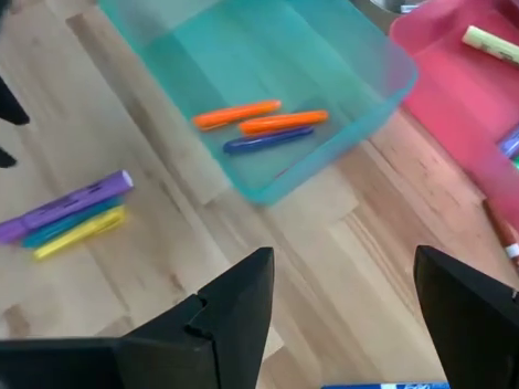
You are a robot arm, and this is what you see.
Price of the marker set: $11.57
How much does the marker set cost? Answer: $11.57
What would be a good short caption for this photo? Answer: Sorting colorful markers into trays
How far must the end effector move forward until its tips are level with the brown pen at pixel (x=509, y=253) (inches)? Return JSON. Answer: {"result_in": 7.3}
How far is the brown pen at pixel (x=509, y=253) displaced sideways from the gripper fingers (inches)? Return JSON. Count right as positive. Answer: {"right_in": 6.4}
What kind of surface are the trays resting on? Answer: A light wood-plank surface
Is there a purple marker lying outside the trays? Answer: Yes, on the left
